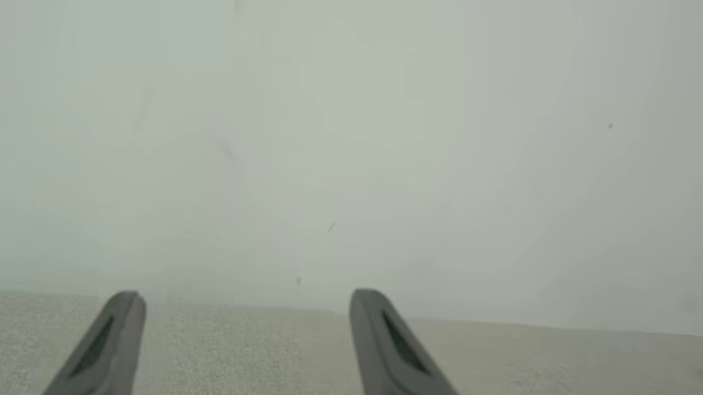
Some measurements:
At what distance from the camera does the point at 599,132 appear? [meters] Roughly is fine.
0.83 m
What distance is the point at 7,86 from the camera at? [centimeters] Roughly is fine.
50 cm
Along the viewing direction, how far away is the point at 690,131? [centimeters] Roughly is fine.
89 cm
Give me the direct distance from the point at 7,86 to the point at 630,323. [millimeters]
1044 mm
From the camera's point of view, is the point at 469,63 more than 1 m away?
no
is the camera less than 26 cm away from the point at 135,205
no
